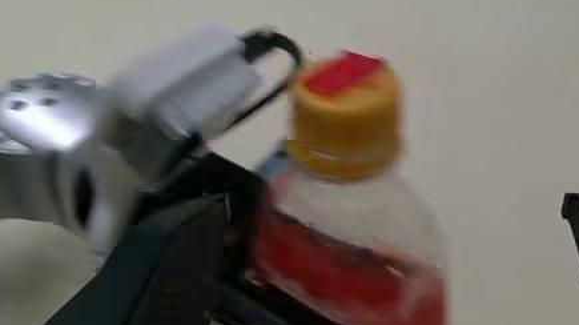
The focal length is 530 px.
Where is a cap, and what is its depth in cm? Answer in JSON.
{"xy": [344, 128], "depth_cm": 13.1}
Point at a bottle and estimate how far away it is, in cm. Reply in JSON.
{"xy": [329, 204], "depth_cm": 14.8}
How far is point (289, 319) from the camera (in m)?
0.18
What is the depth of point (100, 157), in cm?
17.6
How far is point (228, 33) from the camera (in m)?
0.17
